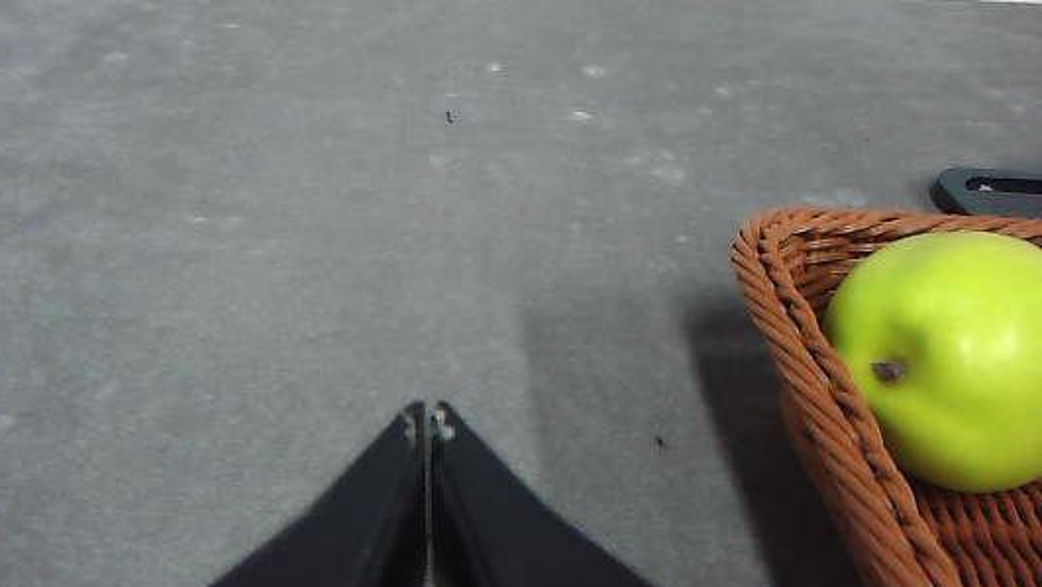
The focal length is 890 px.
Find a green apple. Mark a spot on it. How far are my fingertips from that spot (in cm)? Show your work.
Where the fingertips would meet: at (428, 432), depth ≈ 13.3 cm
Green apple: at (946, 354), depth ≈ 23.1 cm
Forward = object depth − fingertip depth = 23.1 − 13.3 = 9.8 cm
Right of the fingertips ≈ 13.3 cm
Down from the fingertips ≈ -0.1 cm
Distance = √(forward² + right² + down²) = √(9.8² + 13.3² + (-0.1)²) = 16.5 cm
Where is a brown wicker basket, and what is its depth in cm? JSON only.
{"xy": [807, 350], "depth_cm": 24.1}
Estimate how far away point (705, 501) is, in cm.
27.9
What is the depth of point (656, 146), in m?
0.489
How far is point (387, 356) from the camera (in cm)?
33.1
